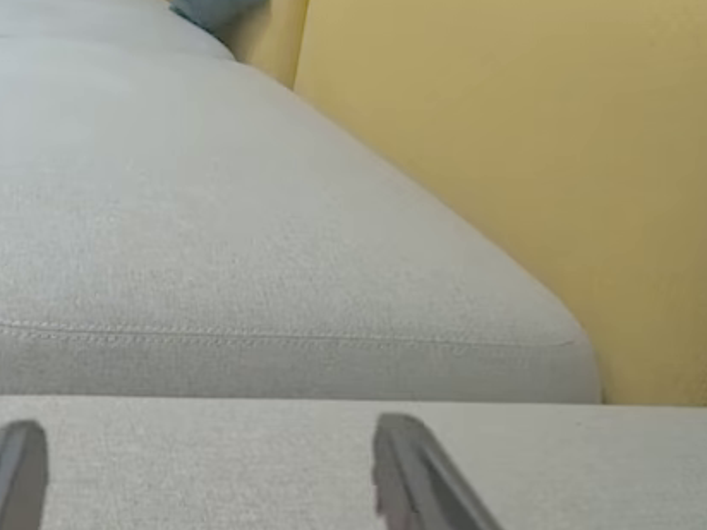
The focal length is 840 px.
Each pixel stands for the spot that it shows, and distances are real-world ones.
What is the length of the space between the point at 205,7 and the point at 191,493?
1711 mm

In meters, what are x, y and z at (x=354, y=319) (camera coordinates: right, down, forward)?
(0.000, 0.042, 0.635)

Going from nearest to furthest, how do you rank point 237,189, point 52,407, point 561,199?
1. point 52,407
2. point 237,189
3. point 561,199

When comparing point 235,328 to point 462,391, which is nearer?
point 235,328

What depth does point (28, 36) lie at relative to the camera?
1429 mm

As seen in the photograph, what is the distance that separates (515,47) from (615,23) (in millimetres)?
153

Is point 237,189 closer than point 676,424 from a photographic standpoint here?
No

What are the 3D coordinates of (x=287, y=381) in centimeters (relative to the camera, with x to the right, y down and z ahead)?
(-4.7, 8.4, 59.9)

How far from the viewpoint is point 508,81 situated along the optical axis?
97.8 cm

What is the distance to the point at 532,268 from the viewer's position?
0.890 metres

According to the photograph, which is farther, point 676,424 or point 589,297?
point 589,297

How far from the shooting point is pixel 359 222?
77.5cm

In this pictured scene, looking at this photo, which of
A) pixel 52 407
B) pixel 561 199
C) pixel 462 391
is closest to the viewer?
pixel 52 407

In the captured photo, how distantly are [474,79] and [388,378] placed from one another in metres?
0.521

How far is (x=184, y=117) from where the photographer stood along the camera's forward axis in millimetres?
1012

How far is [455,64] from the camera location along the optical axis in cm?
108.7

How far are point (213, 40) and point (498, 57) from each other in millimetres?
1006

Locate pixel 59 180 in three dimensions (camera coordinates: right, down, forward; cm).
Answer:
(-25.8, -7.6, 72.2)

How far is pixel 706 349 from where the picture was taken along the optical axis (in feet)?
2.341

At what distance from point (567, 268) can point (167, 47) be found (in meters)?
0.992

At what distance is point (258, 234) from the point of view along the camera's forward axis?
69.1cm

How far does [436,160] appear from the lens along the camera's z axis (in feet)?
3.599

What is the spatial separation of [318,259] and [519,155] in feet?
1.125
